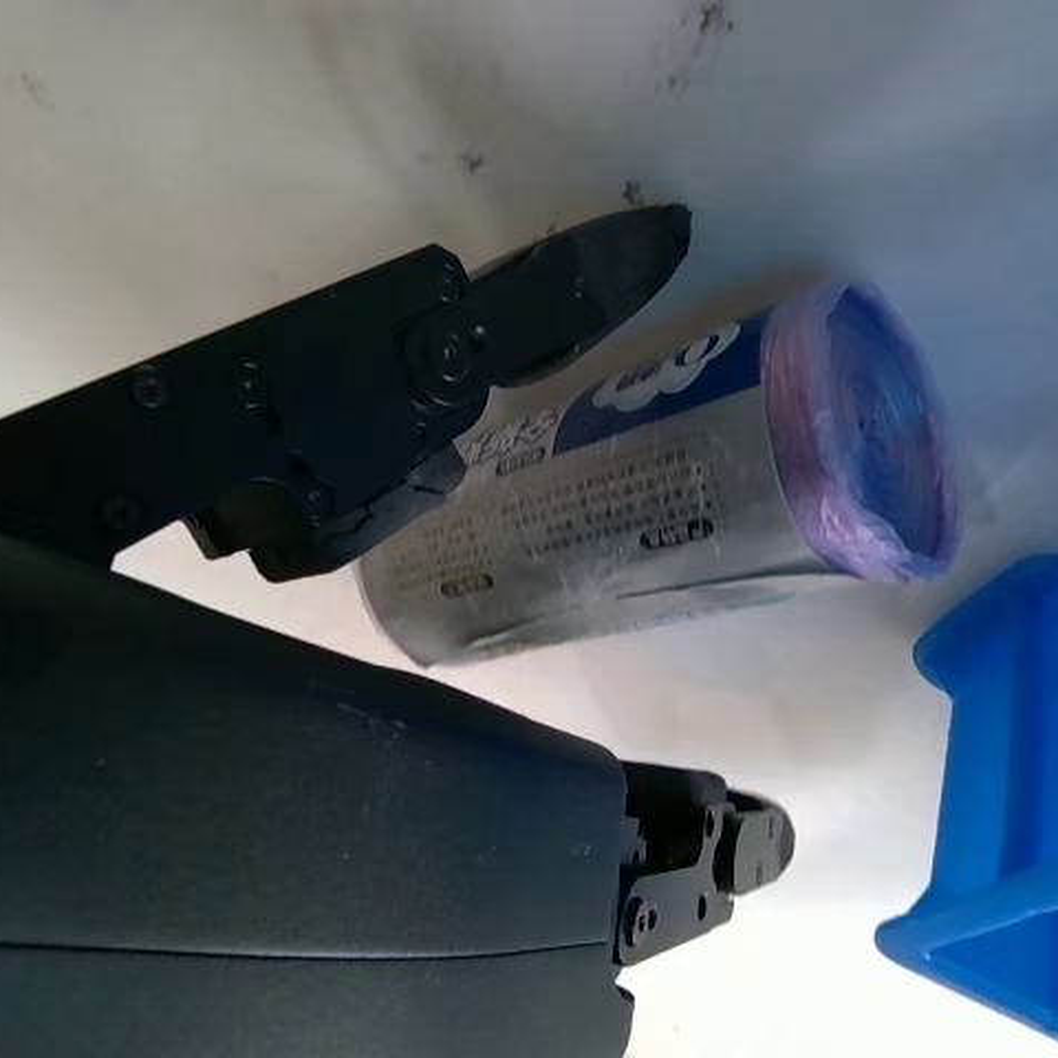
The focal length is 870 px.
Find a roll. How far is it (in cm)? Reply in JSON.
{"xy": [684, 497], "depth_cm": 13.2}
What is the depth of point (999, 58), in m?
0.132
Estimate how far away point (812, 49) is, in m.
0.139
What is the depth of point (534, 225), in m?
0.168
